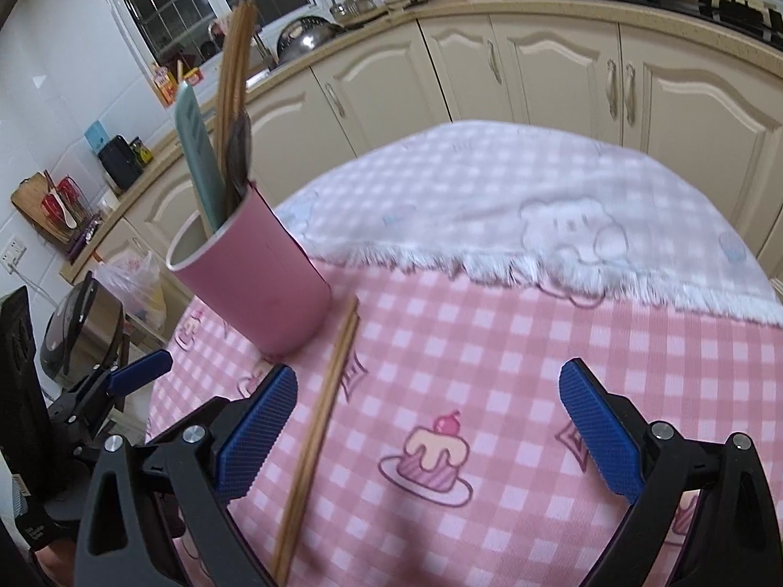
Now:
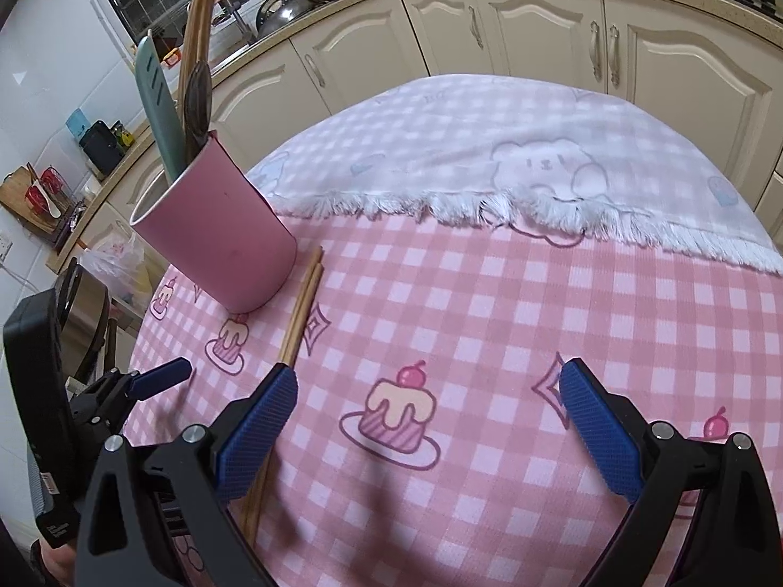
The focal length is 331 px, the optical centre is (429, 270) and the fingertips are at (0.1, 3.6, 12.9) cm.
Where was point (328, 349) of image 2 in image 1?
[366, 397]
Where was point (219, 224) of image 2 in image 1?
[260, 275]
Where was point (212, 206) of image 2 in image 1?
[254, 258]
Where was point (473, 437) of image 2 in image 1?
[502, 479]
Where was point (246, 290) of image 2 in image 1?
[281, 333]
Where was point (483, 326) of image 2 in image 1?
[512, 381]
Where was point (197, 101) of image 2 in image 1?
[238, 154]
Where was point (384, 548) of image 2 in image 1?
[417, 574]
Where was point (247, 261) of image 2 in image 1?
[285, 308]
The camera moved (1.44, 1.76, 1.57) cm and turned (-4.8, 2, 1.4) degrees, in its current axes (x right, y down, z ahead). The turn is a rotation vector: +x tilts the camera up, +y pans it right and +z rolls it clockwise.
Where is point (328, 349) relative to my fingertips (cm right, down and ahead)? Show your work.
Match in image 1: (366, 397)
Lens distortion: small
With the camera's turn undone = (366, 397) rotated by (4.8, -2, -1.4) degrees = (359, 368)
Parallax in x = 359 - 328 = 31 px
Pixels from centre = 359 - 429 = -70 px
Depth = (focal length * move right - pixels from centre * move ahead) / parallax = (331 * 1.44 - (-70) * 1.57) / 31 = (476.64 - (-109.9)) / 31 = 586.54 / 31 = 18.9 cm
Right of the camera ≈ -6.1 cm
Down from the camera ≈ 4.8 cm
From the fingertips = (right, down, depth) - fingertips = (-6.1, 4.8, 18.9) - (0.1, 3.6, 12.9) = (-6.2, 1.2, 6.0) cm
If I closed now, would that point be between the fingertips? no
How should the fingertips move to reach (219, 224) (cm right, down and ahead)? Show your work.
Match in image 1: (260, 275)
Lens distortion: too large to triangulate
Estimated depth ≈ 16.9 cm
Right of the camera ≈ -12.7 cm
Down from the camera ≈ -2.8 cm
From the fingertips = (right, down, depth) - fingertips = (-12.7, -2.8, 16.9) - (0.1, 3.6, 12.9) = (-12.8, -6.4, 4.0) cm
If I closed now, would that point be between the fingertips? no
